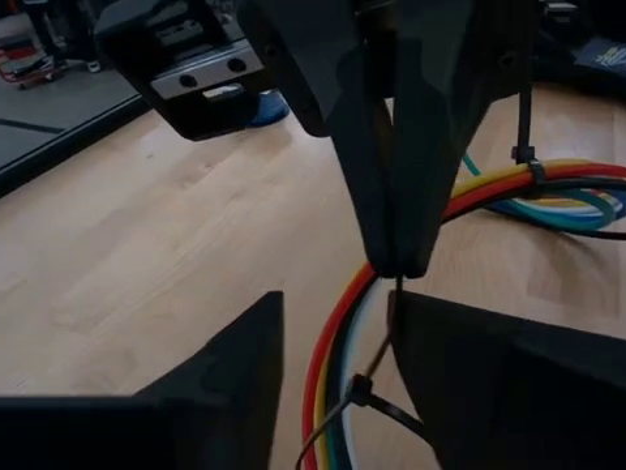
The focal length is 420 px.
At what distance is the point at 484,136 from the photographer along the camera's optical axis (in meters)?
0.367

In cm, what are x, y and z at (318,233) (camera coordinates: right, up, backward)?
(0.4, 0.1, -28.7)

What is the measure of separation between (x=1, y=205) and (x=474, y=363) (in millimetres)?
420

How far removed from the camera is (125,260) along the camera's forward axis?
0.932 ft

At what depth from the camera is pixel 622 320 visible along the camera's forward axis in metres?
0.207

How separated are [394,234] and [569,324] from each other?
6.56 inches

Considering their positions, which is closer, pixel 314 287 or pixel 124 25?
pixel 124 25

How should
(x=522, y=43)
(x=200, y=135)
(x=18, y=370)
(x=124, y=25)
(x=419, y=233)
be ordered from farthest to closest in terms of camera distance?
(x=18, y=370)
(x=200, y=135)
(x=124, y=25)
(x=522, y=43)
(x=419, y=233)

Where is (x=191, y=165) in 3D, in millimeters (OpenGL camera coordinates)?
(-111, 63, -382)

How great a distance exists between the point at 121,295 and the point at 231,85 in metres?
0.158

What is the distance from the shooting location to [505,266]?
24.4 cm

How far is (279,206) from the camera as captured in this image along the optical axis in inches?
12.42

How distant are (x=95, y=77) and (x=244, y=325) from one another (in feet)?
13.042

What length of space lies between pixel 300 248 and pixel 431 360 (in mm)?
194

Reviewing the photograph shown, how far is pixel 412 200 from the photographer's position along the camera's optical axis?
8.6 cm

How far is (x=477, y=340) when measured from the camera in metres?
0.070

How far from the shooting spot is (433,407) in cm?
8.7

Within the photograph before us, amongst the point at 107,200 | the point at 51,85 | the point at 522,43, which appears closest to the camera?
the point at 522,43

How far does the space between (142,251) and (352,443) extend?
0.649ft

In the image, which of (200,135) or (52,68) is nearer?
(200,135)

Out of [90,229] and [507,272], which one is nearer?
[507,272]

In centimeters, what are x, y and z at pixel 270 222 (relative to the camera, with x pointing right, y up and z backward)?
(-3.1, 0.9, -30.2)

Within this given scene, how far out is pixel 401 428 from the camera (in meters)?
0.165
